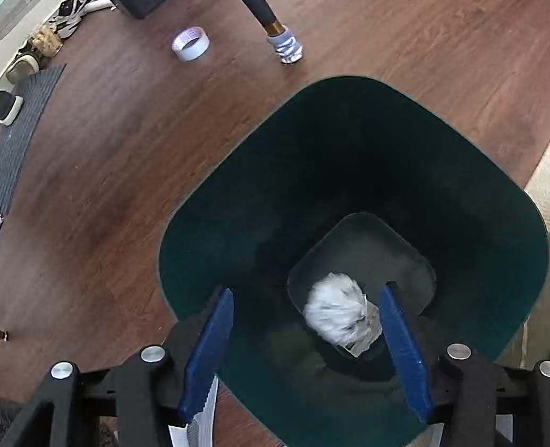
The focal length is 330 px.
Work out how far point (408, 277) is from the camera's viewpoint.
0.418 meters

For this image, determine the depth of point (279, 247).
0.414 meters

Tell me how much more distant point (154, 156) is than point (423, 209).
0.301 meters

